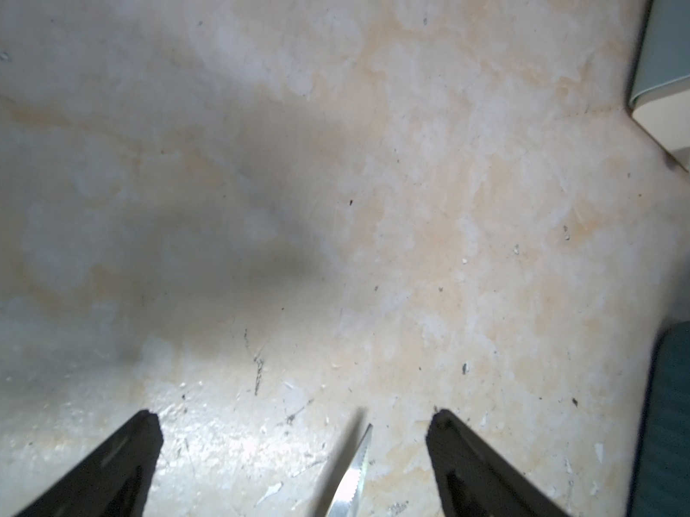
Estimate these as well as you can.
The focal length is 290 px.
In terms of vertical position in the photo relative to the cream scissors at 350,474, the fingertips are further up.
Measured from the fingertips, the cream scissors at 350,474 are 8.2 cm away.
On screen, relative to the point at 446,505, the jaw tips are higher.
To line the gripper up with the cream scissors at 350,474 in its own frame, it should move 2.5 cm to the right and 7.5 cm down.
